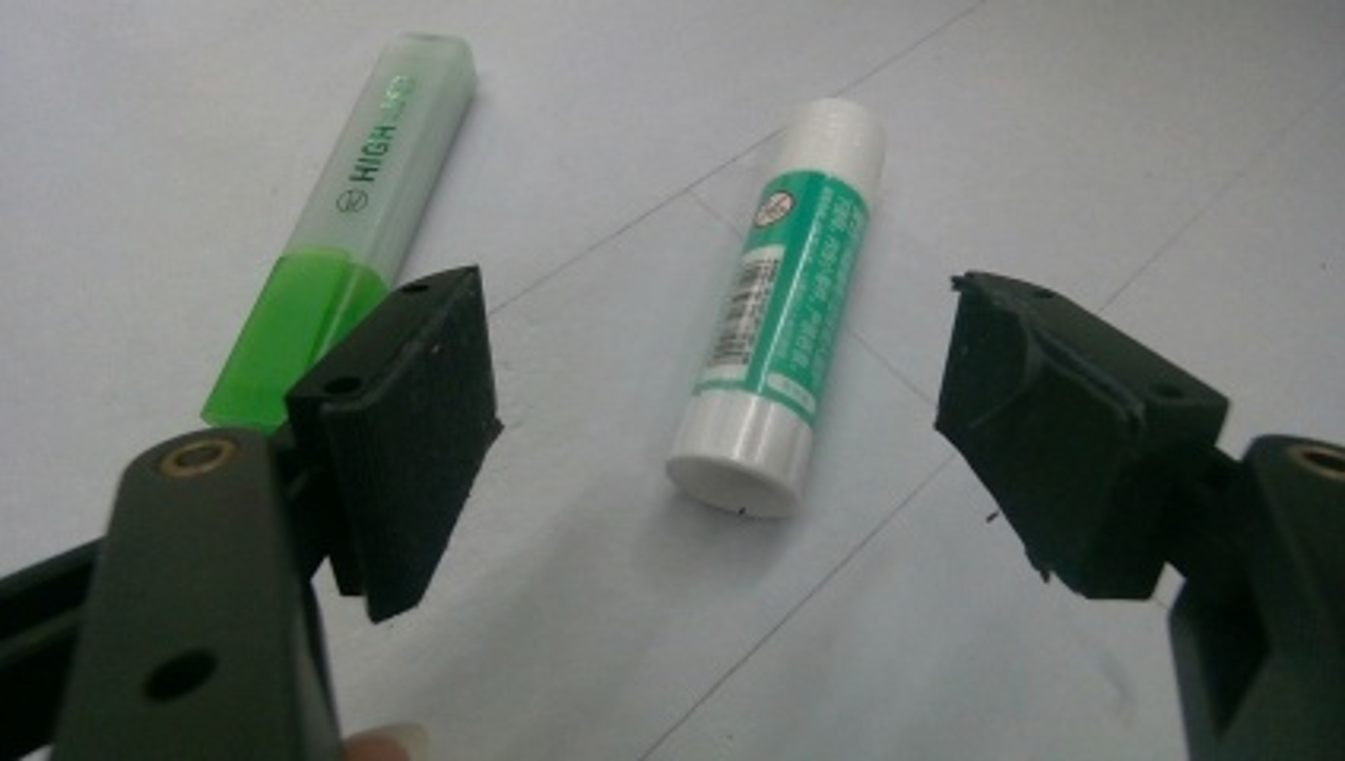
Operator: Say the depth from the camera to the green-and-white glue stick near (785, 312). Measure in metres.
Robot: Approximately 0.131 metres.
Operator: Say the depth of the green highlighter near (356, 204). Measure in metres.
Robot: Approximately 0.156 metres.
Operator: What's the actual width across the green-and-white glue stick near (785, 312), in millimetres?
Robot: Approximately 22 millimetres.
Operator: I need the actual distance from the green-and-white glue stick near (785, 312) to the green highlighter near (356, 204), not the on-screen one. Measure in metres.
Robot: Approximately 0.100 metres.
